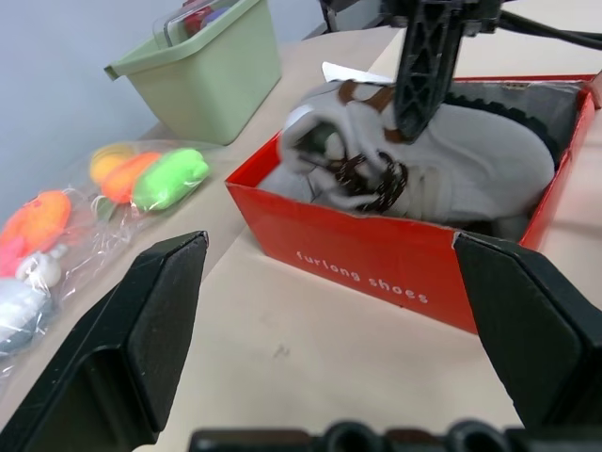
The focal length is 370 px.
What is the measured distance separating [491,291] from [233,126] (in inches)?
17.94

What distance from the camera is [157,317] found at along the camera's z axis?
6.8 cm

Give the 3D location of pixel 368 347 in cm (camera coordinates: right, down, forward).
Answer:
(4.3, 7.5, 22.7)

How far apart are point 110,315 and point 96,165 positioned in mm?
512

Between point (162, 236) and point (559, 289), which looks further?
point (162, 236)

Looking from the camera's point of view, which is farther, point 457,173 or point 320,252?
point 320,252

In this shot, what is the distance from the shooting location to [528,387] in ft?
0.231

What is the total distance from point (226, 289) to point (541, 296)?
0.844 ft

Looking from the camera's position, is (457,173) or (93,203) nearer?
(457,173)

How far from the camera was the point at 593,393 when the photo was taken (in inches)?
2.32

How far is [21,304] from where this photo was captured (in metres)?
0.328

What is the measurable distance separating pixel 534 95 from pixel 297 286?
19.4 cm

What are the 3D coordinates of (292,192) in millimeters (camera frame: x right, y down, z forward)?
(-5, -24, 265)

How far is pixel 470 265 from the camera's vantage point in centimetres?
9.5

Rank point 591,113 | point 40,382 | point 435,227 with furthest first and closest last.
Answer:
point 591,113 → point 435,227 → point 40,382

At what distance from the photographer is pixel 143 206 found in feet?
1.326

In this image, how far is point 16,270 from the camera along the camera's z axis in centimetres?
36.2

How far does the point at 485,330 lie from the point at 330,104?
14.8cm

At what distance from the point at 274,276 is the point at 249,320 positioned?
4.1 centimetres

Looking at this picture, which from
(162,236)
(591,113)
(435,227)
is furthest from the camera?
(162,236)

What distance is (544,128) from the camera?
190mm

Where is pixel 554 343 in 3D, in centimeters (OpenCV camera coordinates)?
(4.5, 2.1, 6.4)

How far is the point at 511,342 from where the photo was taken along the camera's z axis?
2.97 inches
